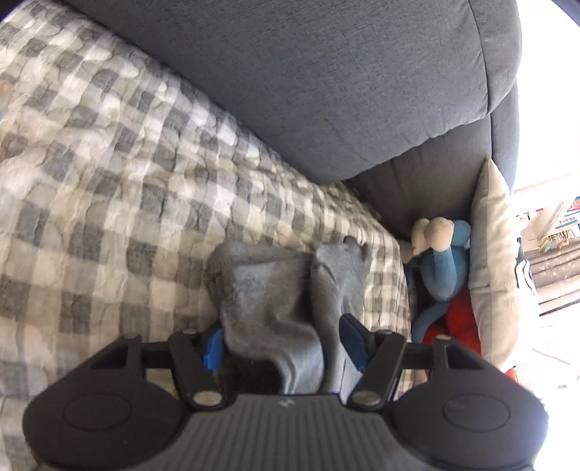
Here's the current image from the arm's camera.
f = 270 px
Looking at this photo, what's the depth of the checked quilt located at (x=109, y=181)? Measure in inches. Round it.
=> About 5 in.
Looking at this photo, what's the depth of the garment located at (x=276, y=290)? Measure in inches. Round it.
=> About 6 in.
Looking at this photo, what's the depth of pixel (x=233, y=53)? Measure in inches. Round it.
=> About 6 in.
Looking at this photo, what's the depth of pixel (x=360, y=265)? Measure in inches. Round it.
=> About 9 in.
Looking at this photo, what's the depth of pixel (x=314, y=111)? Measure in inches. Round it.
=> About 8 in.
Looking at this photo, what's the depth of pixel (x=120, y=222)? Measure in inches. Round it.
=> About 5 in.
